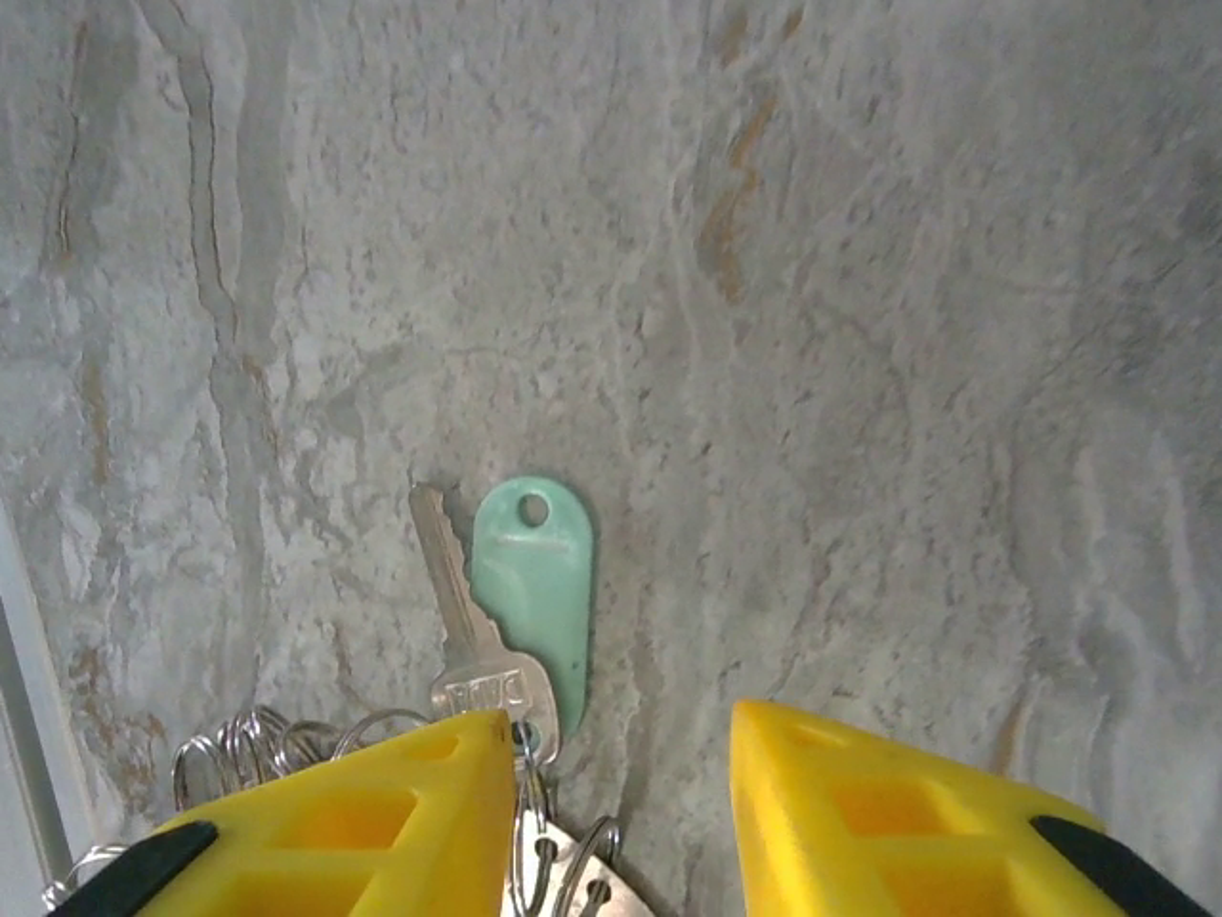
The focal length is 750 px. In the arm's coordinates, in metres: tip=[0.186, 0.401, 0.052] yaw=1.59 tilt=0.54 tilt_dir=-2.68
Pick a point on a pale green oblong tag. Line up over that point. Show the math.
Pale green oblong tag: pixel (535, 593)
Spot straight below the gripper: (671, 676)
Error right in the image: about -0.024 m
Error up in the image: about 0.013 m
Image right, in the arm's axes = (cos(yaw), sin(yaw)) = (cos(1.59), sin(1.59)) = (-0.019, 1.000)
Image up, in the arm's axes = (-sin(yaw), cos(yaw)) = (-1.000, -0.019)
Move = error right * image right + error up * image up = -0.024 * (-0.019, 1.000) + 0.013 * (-1.000, -0.019) = (-0.013, -0.024) m
Goal = tip + move = (0.186, 0.401) + (-0.013, -0.024) = (0.173, 0.377) m
Distance to move = sqrt((-0.013)^2 + (-0.024)^2) = 0.027 m
Lined up to begin with (within 0.02 m)? 0.027 >= 0.02, so no
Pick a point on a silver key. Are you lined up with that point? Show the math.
Silver key: pixel (455, 606)
Spot straight below the gripper: (671, 676)
Error right in the image: about -0.040 m
Error up in the image: about 0.011 m
Image right, in the arm's axes = (cos(yaw), sin(yaw)) = (cos(1.59), sin(1.59)) = (-0.019, 1.000)
Image up, in the arm's axes = (-sin(yaw), cos(yaw)) = (-1.000, -0.019)
Move = error right * image right + error up * image up = -0.040 * (-0.019, 1.000) + 0.011 * (-1.000, -0.019) = (-0.010, -0.040) m
Goal = tip + move = (0.186, 0.401) + (-0.010, -0.040) = (0.176, 0.361) m
Distance to move = sqrt((-0.010)^2 + (-0.040)^2) = 0.041 m
Lined up (within 0.02 m)? 0.041 >= 0.02, so no
